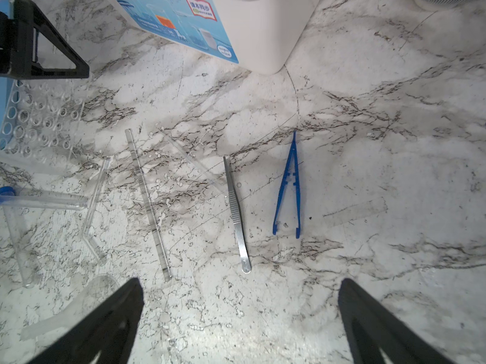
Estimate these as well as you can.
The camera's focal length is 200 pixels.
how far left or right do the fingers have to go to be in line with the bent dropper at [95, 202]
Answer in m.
left: 0.197 m
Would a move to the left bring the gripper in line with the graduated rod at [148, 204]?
yes
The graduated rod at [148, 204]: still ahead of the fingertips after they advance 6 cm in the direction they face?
yes
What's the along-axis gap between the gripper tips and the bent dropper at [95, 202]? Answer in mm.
175 mm
